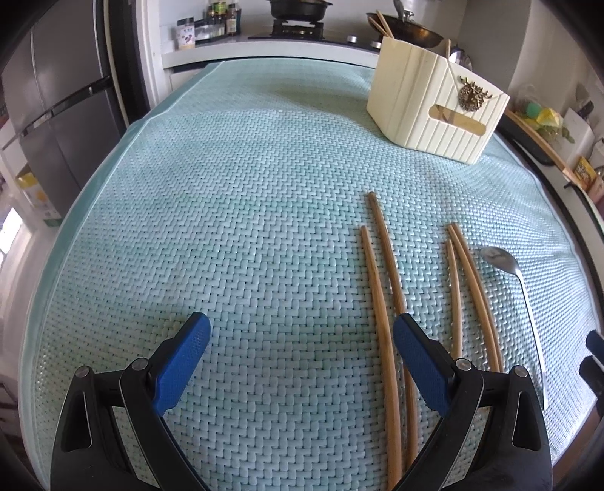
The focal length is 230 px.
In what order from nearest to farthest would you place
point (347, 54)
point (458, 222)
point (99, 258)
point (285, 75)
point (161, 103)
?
1. point (99, 258)
2. point (458, 222)
3. point (161, 103)
4. point (285, 75)
5. point (347, 54)

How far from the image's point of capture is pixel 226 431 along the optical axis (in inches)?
3.32

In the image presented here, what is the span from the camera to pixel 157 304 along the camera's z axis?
11.8 cm

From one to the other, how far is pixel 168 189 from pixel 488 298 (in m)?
0.271

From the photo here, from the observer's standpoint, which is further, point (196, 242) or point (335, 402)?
point (196, 242)

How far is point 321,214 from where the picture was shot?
0.543 ft

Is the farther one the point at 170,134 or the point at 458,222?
the point at 170,134

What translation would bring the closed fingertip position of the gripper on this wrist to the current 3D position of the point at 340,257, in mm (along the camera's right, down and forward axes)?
(26, -30, 16)

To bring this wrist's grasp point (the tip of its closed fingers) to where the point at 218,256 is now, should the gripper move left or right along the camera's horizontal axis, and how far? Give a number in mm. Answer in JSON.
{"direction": "left", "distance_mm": 51}

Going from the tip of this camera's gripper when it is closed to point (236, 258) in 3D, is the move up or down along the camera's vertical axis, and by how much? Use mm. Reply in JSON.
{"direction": "up", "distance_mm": 30}

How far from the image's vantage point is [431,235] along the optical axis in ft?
0.542

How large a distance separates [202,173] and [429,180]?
0.718ft

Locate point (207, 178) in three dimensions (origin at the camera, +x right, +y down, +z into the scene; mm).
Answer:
(-78, -61, 179)

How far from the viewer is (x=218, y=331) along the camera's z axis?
11.4cm

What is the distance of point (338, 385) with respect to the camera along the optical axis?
104mm

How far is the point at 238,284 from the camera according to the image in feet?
0.430

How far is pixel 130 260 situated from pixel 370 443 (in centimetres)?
18.6

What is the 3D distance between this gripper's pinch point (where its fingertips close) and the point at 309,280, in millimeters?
18

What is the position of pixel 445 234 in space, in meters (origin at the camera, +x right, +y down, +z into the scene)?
(0.121, -0.013, 0.167)

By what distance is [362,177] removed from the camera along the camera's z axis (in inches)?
7.66

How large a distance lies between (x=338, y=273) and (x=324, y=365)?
0.184ft

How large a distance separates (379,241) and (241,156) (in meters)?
0.143

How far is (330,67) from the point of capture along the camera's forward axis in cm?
44.5

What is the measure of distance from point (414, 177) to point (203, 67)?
2.185 feet

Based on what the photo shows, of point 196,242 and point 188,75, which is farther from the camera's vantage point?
point 188,75

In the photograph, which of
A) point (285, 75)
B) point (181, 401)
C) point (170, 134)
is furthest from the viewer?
point (285, 75)

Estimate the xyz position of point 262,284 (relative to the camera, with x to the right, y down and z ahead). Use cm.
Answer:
(-2.1, 2.0, 13.2)
